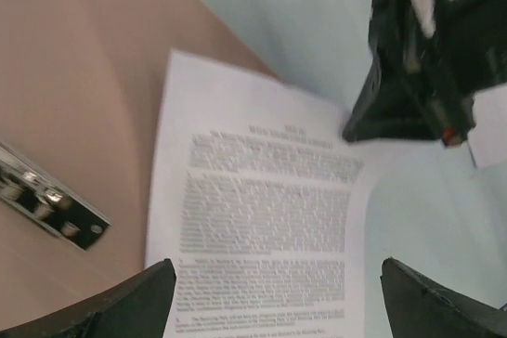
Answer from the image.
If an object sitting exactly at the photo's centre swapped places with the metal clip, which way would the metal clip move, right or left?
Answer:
right
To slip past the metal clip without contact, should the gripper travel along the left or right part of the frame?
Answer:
right
